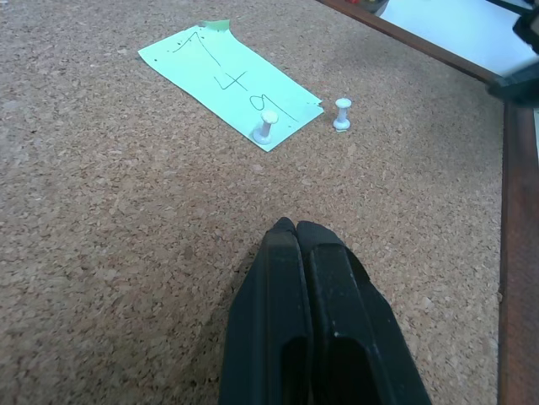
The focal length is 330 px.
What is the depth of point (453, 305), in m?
0.11
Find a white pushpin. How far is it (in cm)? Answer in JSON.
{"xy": [341, 124], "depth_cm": 14.9}
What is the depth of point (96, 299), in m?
0.08
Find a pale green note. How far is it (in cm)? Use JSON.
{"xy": [203, 59], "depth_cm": 15.5}
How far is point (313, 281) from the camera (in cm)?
7.0
